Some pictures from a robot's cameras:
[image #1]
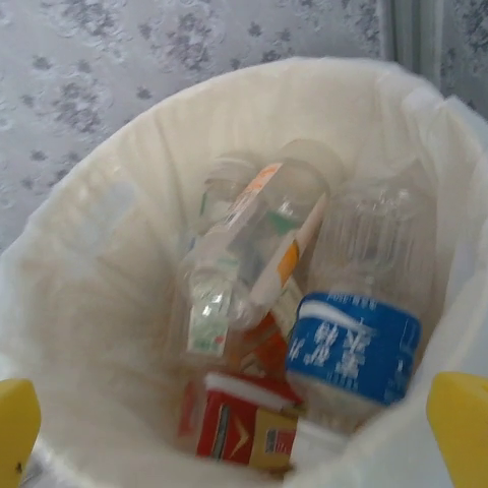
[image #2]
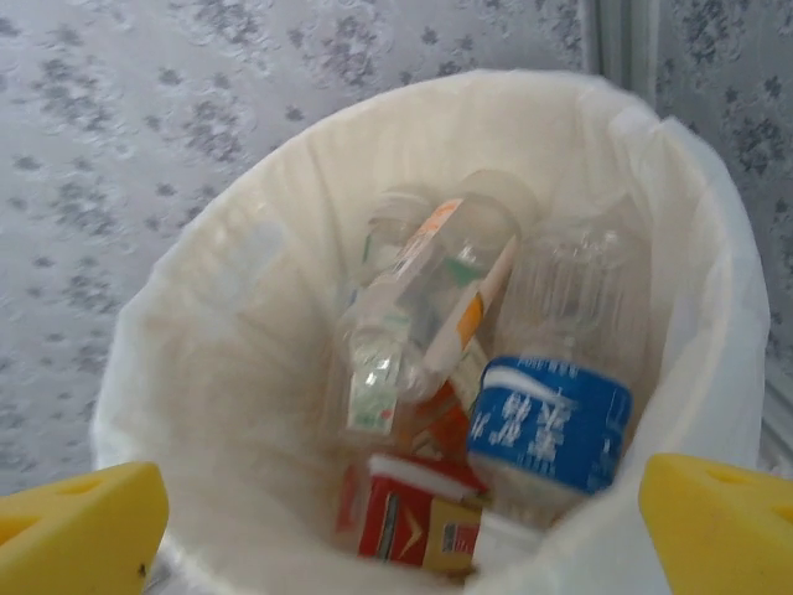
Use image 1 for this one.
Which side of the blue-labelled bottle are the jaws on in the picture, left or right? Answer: left
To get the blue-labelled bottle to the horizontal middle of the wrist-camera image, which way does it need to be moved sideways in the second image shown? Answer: left
